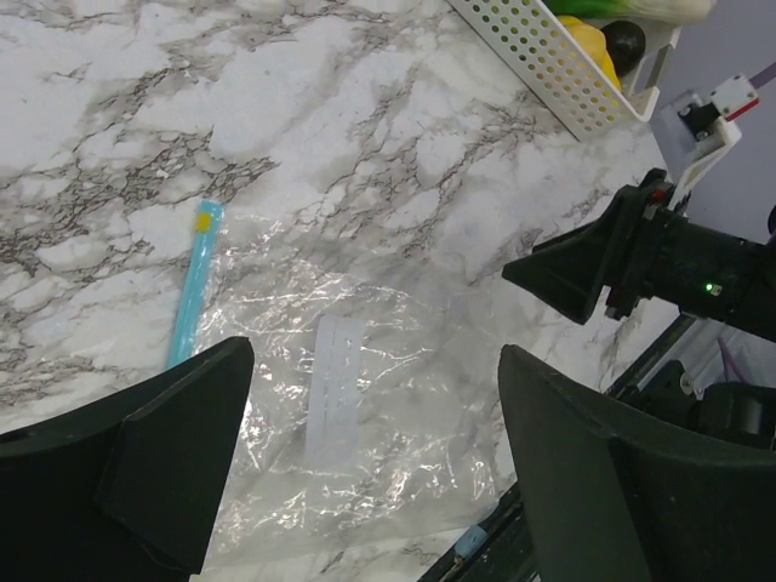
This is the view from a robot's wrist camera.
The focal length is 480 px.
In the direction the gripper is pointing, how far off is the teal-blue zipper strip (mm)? 205 mm.
